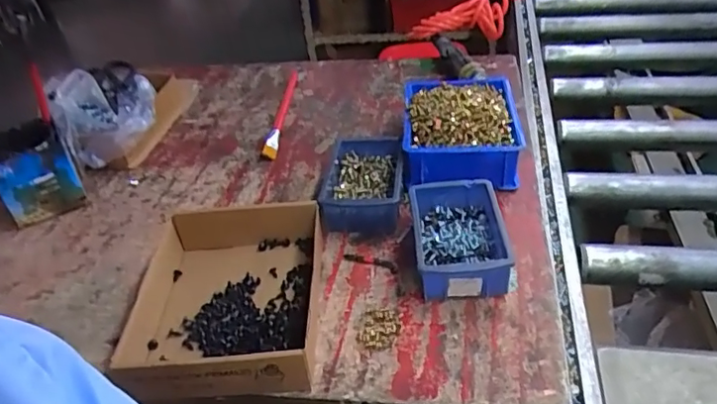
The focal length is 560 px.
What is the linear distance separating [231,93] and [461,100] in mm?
466

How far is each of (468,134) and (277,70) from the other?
0.50 metres

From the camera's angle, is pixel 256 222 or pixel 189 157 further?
pixel 189 157

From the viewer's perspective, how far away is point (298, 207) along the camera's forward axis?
638mm

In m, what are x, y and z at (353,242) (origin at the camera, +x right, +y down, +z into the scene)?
(-0.007, 0.048, 0.668)

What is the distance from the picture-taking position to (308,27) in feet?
7.58

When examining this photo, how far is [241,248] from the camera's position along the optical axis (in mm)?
669

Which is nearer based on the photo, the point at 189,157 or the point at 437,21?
the point at 189,157

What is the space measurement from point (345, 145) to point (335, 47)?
162.2cm

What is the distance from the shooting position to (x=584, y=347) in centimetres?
54.5

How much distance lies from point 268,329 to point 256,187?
27.1cm

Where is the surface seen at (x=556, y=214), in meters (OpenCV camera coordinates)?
(0.252, 0.016, 0.712)

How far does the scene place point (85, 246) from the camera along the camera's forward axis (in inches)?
27.77

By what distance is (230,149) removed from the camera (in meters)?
0.87

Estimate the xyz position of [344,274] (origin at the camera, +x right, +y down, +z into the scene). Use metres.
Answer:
(-0.016, 0.081, 0.624)

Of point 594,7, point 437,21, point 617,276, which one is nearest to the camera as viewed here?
point 617,276

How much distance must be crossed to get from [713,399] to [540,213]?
26.0 cm

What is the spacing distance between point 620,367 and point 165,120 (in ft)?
2.54

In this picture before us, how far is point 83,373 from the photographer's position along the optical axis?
8.45 inches

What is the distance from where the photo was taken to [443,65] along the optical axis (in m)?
1.00

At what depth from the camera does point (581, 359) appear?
1.741 ft

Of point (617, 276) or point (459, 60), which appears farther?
point (459, 60)

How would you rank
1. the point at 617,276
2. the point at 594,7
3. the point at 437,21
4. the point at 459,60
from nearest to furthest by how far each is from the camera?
the point at 617,276 → the point at 459,60 → the point at 437,21 → the point at 594,7
